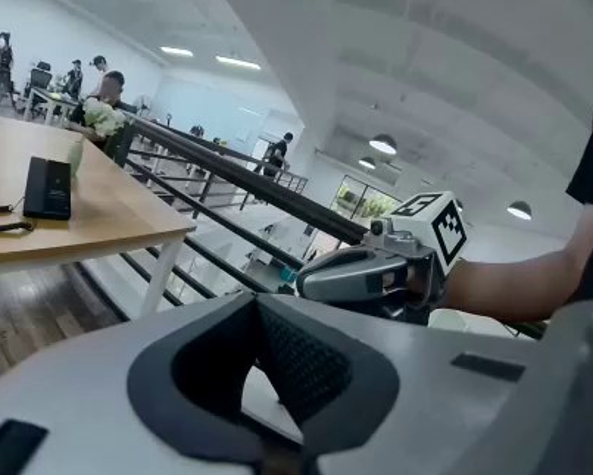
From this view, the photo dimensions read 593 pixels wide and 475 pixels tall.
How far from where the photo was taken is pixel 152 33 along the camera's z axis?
3209 mm

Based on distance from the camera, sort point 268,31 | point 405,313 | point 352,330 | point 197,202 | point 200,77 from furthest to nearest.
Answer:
point 200,77 → point 268,31 → point 197,202 → point 405,313 → point 352,330

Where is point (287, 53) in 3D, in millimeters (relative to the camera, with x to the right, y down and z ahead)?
(-22, -2228, 2143)

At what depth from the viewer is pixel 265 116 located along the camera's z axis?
4.689 m

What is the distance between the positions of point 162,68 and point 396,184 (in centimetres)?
756.9

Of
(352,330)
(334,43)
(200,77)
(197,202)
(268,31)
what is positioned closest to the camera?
(352,330)

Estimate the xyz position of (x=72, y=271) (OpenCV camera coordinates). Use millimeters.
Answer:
(-1346, 295, 983)

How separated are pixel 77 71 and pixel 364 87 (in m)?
6.138

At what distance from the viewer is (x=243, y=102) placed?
461.9 centimetres

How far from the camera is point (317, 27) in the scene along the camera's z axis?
2.179m

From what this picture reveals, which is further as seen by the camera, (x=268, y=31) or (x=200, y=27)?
(x=200, y=27)

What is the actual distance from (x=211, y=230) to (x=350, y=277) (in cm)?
246.8

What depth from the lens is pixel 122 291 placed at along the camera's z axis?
1.059 metres

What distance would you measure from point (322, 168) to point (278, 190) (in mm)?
5374

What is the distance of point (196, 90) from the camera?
4.597 m

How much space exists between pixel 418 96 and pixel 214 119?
457.4 cm

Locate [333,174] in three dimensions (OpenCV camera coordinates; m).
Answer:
(1.021, -1.665, 5.840)

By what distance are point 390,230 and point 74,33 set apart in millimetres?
6811

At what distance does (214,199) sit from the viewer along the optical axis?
267.5 cm

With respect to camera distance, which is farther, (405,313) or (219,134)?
(219,134)

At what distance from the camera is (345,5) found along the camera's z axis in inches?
82.06

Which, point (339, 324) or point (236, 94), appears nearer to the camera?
point (339, 324)

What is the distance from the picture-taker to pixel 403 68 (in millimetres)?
2924
